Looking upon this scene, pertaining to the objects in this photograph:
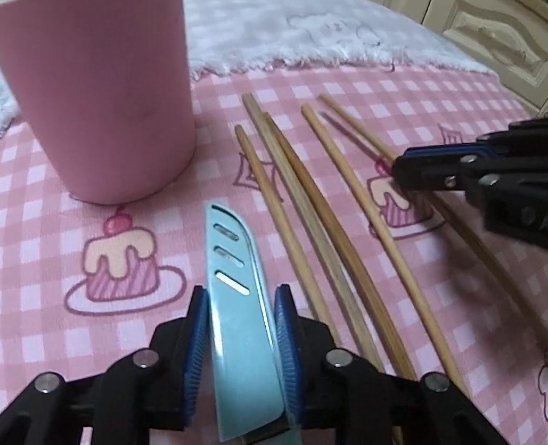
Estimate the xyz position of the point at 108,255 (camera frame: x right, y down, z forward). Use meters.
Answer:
(-0.074, 0.015, 0.133)

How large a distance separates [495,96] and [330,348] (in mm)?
301

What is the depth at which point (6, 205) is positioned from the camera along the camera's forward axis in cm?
13.5

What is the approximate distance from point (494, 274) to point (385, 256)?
0.241 ft

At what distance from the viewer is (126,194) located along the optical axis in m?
0.14

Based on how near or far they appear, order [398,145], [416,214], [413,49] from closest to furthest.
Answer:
[416,214], [398,145], [413,49]

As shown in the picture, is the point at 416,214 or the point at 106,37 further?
the point at 416,214

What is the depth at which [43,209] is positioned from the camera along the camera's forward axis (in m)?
0.14

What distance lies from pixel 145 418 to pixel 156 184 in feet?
0.36

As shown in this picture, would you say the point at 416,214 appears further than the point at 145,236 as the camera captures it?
Yes

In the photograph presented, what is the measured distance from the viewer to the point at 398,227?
16.1 cm

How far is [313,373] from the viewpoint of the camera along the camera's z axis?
0.08 meters

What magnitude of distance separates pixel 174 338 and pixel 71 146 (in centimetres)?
8.4

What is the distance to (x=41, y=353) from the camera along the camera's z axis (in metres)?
0.11

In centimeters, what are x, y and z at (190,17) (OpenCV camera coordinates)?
(-6.8, -17.8, 23.7)

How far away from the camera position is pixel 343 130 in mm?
189

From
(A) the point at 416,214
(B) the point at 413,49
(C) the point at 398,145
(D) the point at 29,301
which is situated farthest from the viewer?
(B) the point at 413,49

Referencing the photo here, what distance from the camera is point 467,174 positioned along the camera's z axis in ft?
0.38

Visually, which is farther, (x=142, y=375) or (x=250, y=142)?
(x=250, y=142)

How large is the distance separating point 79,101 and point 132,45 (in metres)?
0.03

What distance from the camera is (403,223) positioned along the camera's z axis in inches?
6.39

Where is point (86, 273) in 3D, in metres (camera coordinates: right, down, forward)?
(-0.083, 0.023, 0.127)

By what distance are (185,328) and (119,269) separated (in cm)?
5.7
